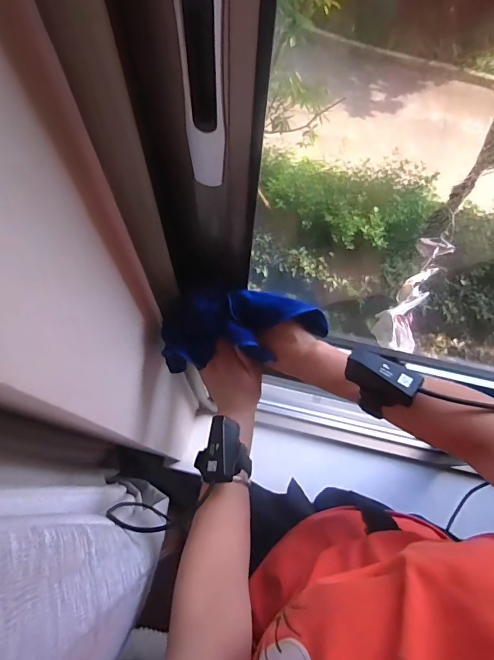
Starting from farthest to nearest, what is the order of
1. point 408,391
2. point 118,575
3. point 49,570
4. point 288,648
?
point 408,391 → point 118,575 → point 288,648 → point 49,570

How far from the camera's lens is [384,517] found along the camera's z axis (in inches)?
17.49

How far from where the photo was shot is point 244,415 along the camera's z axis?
52.5 centimetres

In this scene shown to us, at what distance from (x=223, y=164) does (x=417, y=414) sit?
296mm

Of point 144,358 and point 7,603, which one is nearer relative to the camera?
point 7,603

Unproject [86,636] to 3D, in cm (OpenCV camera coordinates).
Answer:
(-8.8, 16.8, 21.2)

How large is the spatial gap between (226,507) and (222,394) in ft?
0.497

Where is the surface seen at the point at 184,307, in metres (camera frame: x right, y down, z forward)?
(-0.072, -0.026, 0.443)

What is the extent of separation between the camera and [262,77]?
22.1 centimetres

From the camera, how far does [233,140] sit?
268 mm

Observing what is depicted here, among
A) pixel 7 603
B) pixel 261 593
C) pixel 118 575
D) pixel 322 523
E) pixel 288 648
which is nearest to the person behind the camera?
pixel 7 603

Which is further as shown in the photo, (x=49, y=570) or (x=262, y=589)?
(x=262, y=589)

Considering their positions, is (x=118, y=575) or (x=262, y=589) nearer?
(x=118, y=575)

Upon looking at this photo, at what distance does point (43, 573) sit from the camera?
0.171 meters

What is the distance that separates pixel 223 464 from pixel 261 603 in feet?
0.490

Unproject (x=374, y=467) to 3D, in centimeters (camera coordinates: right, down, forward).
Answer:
(39.2, 42.5, 121.1)

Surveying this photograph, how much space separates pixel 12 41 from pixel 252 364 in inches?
15.90

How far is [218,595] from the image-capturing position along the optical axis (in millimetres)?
345

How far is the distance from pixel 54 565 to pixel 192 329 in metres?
0.302

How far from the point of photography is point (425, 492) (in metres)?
1.135

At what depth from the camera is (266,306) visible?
47.2cm

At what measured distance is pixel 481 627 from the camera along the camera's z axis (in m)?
0.206

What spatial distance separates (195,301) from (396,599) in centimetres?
32.0
